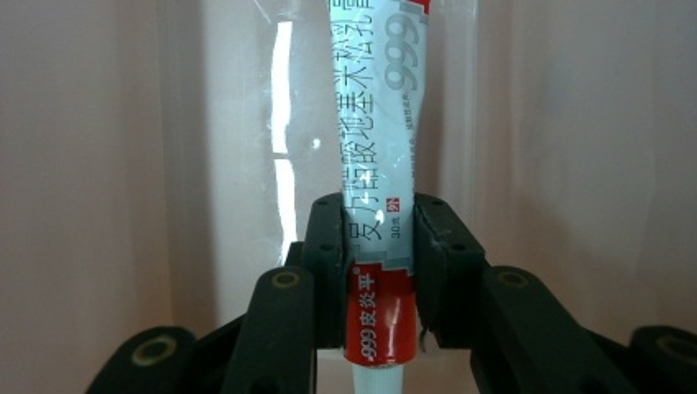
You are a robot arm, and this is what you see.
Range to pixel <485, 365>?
Looks like 6.5 centimetres.
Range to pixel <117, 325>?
Looks like 14.0 centimetres.
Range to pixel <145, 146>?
Looks like 15.7 centimetres.
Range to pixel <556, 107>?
Looks like 15.7 centimetres.
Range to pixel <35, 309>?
Looks like 10.8 centimetres.
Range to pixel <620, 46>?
Looks like 15.2 centimetres.
